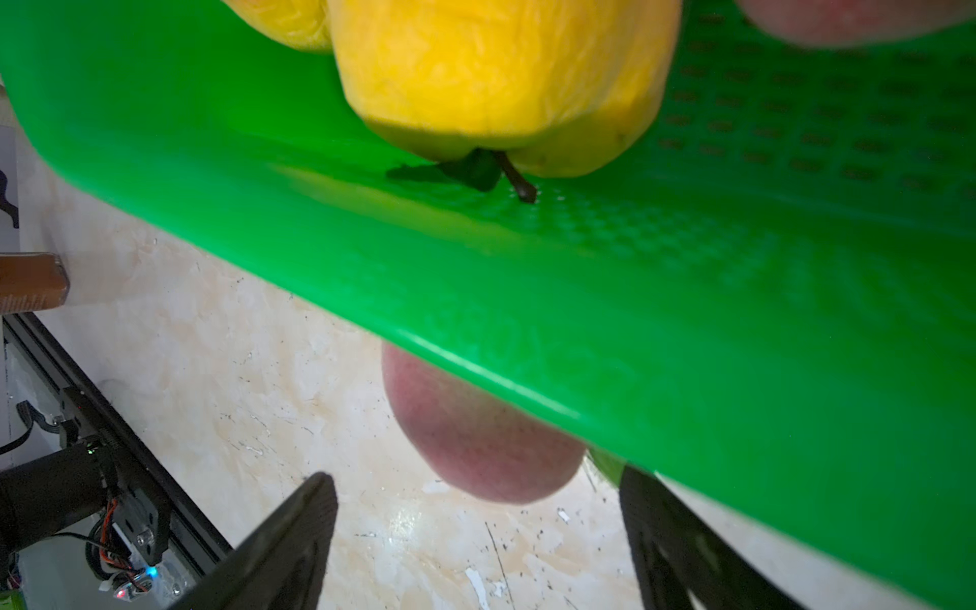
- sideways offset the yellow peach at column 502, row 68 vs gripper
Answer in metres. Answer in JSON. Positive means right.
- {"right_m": 0.004}
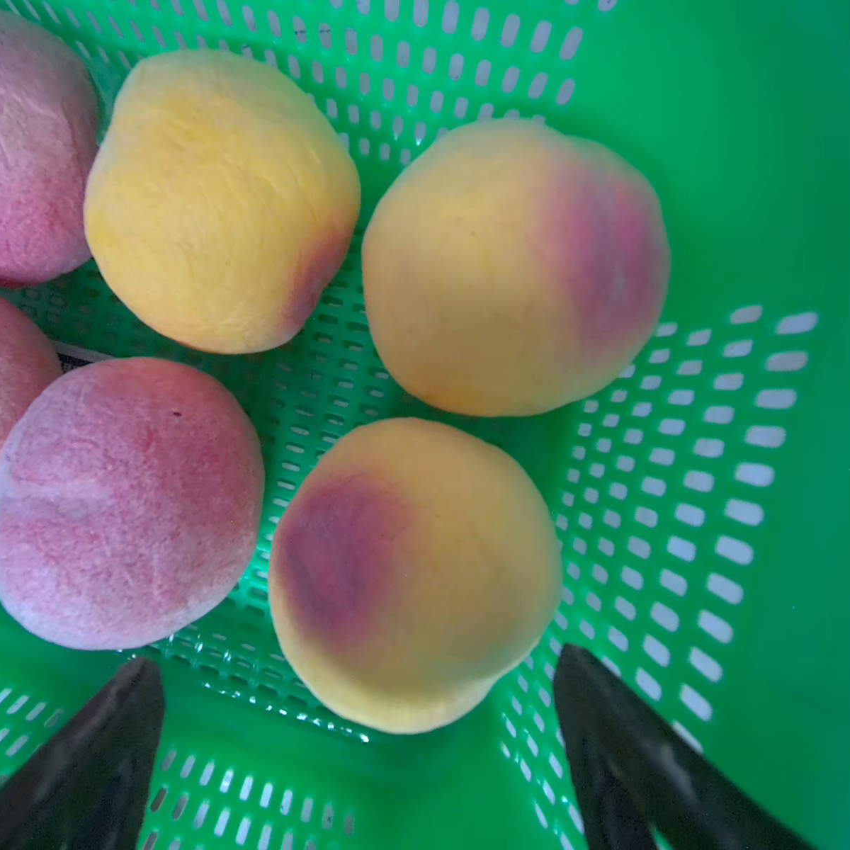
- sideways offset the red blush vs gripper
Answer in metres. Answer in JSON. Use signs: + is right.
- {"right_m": -0.006}
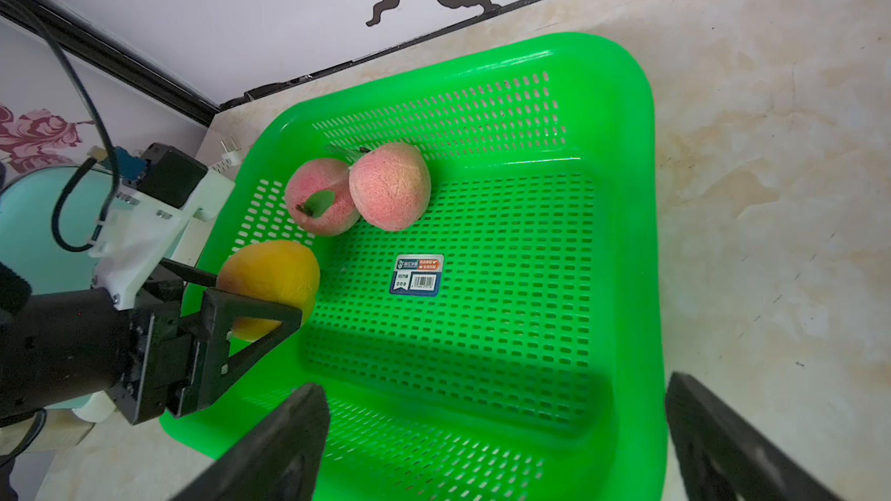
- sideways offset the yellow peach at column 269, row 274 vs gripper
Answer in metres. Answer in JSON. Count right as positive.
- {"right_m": -0.184}
